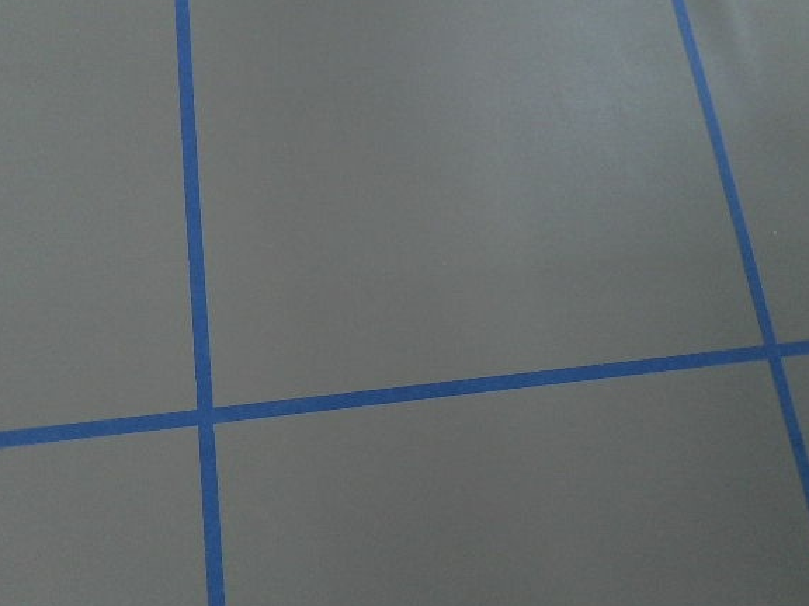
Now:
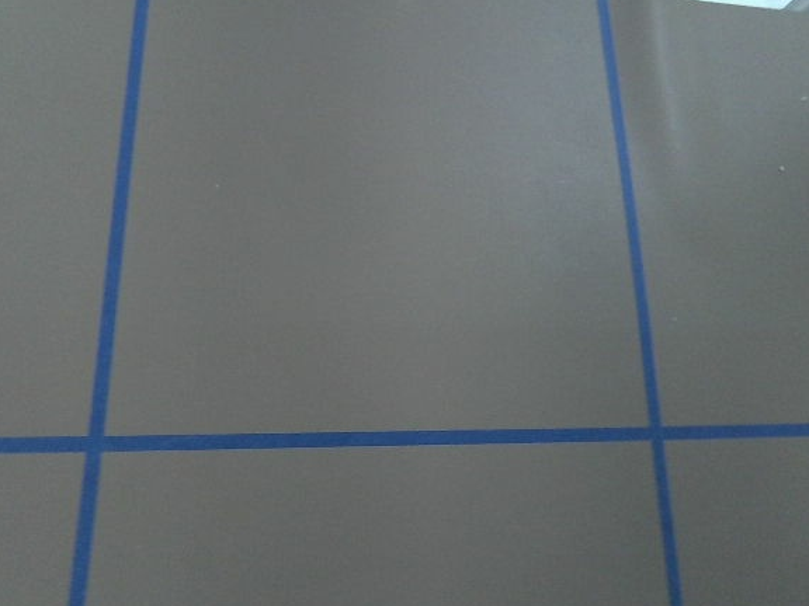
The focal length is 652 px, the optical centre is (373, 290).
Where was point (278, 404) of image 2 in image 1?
[383, 359]
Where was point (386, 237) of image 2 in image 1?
[469, 179]
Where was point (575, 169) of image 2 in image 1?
[651, 89]
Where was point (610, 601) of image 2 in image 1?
[748, 525]
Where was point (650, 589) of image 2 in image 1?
[787, 510]
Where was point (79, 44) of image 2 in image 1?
[131, 15]
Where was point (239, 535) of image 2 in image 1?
[363, 494]
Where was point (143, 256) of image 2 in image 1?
[227, 223]
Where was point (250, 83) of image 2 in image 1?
[309, 36]
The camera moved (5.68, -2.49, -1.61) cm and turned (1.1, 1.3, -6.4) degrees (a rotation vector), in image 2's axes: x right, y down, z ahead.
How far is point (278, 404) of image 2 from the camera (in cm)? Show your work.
Match in image 1: (383, 359)
Lens distortion: small
With the camera's turn undone = (383, 359) rotated by (-1.1, -1.3, 6.4) degrees = (360, 372)
Disparity in x = 360 - 278 = 82 px
Pixels from centre = 360 - 373 = -13 px
Depth = (focal length * move right - pixels from centre * move ahead) / disparity = (652 * 5.68 - (-13) * (-1.61)) / 82 = (3703.36 - 20.93) / 82 = 3682.43 / 82 = 44.9 cm
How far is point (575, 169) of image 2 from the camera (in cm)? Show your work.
Match in image 1: (651, 89)
Lens distortion: small
With the camera's turn undone = (651, 89) rotated by (-1.1, -1.3, 6.4) degrees = (652, 135)
Disparity in x = 652 - 575 = 77 px
Pixels from centre = 652 - 373 = 279 px
Depth = (focal length * move right - pixels from centre * move ahead) / disparity = (652 * 5.68 - 279 * (-1.61)) / 77 = (3703.36 - (-449.19)) / 77 = 4152.55 / 77 = 53.9 cm
